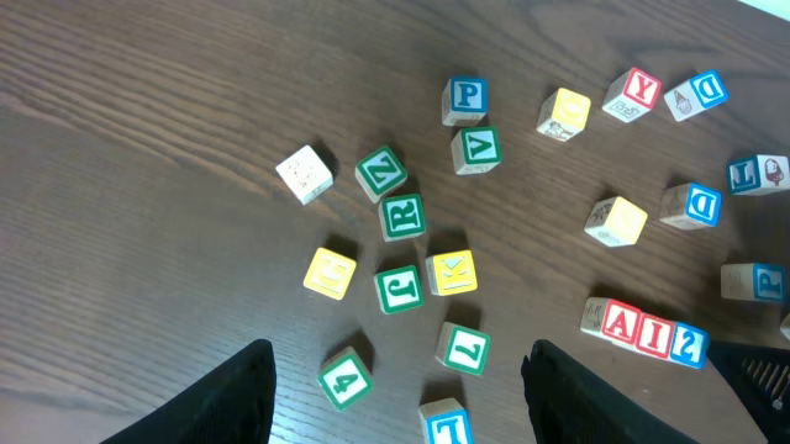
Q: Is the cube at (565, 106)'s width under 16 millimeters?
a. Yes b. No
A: b.
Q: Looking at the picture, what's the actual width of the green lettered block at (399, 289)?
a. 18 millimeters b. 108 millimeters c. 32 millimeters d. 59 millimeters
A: c.
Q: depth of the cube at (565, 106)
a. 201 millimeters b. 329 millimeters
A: b.
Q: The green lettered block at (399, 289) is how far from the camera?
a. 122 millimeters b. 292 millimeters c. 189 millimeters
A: b.
